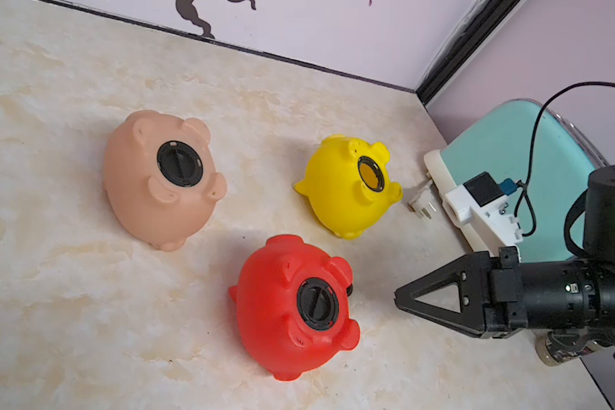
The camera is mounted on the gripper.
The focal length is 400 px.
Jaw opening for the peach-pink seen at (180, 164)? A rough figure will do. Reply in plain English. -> The peach-pink seen at (180, 164) is approximately 10 cm in width.
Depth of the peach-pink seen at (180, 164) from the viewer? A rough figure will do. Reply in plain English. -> The peach-pink seen at (180, 164) appears at a camera distance of 35 cm.
